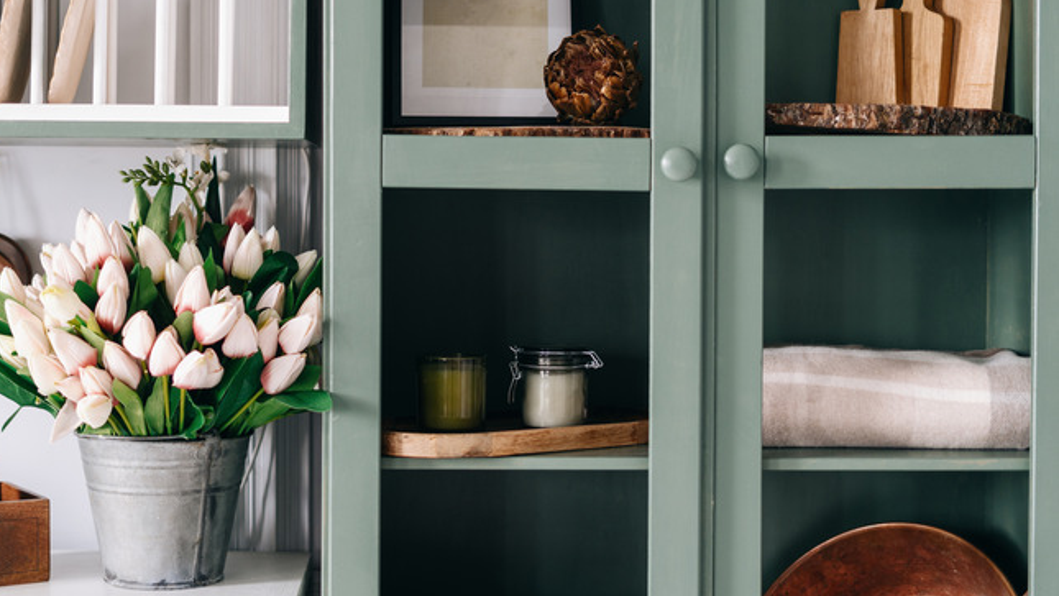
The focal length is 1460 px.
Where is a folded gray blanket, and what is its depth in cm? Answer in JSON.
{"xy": [893, 399], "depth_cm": 173.1}
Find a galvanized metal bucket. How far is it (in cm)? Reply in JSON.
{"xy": [163, 506], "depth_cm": 170.1}
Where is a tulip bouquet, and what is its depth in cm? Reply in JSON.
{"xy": [151, 320], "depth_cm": 164.9}
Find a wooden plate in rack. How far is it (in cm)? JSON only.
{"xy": [74, 33], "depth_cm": 177.3}
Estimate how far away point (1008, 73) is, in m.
1.807
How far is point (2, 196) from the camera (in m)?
1.999
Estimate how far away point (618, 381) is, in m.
1.964
